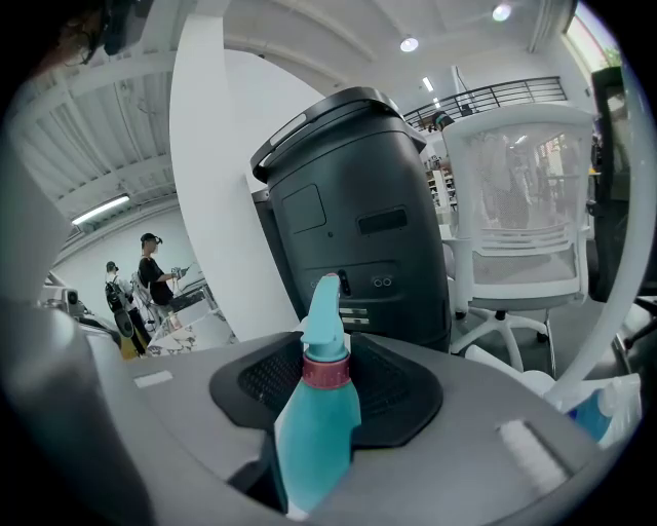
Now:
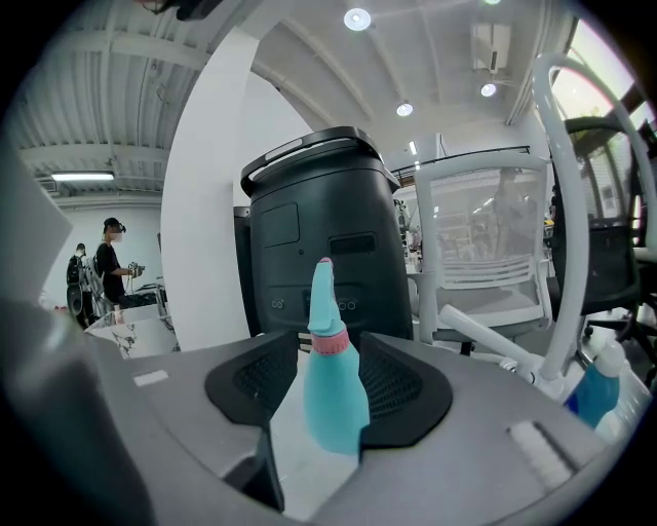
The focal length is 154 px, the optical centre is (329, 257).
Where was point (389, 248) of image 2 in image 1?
[422, 220]
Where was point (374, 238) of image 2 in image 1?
[405, 212]
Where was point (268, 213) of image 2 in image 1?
[288, 199]
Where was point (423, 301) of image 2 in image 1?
[459, 268]
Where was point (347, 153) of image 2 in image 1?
[360, 117]
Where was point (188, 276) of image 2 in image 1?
[230, 277]
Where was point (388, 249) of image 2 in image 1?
[421, 221]
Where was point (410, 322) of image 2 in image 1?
[446, 291]
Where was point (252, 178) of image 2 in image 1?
[262, 165]
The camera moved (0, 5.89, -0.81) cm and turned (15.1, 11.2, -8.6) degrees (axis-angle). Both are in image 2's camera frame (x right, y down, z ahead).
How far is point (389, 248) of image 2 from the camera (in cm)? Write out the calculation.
Match in image 1: (422, 220)
Lens distortion: too large to triangulate
Estimated depth ≈ 39.3 cm
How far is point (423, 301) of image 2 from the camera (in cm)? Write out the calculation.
Match in image 1: (459, 268)
Lens distortion: too large to triangulate
Estimated depth ≈ 44.5 cm
